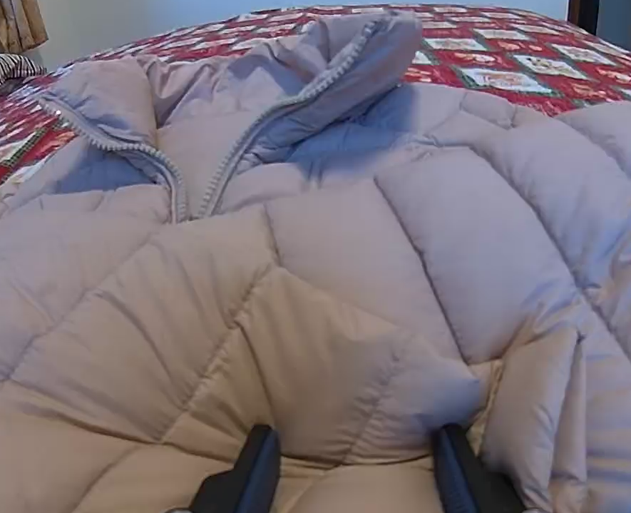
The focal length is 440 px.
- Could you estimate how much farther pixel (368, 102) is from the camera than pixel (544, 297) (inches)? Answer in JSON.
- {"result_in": 4.7}
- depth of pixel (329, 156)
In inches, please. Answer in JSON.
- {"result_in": 8.2}
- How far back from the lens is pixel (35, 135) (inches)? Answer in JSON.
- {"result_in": 17.7}
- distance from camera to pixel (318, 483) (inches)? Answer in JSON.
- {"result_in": 3.7}
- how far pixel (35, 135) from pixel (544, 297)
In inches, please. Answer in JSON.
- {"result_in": 22.1}
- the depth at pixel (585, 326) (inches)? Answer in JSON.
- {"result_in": 4.0}
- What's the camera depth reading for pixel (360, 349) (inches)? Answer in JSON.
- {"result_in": 4.1}
